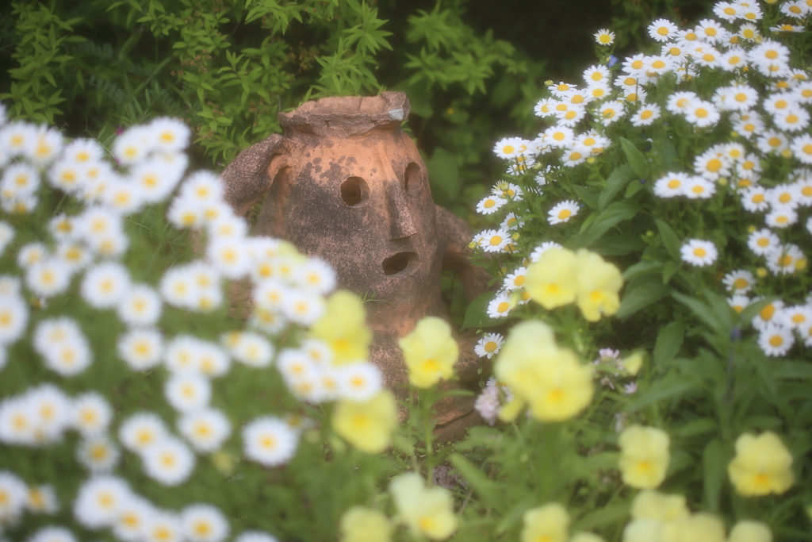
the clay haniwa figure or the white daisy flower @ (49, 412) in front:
The white daisy flower
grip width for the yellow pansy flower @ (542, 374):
0.062 m
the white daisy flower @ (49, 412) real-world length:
0.033 m
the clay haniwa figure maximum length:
0.346 m
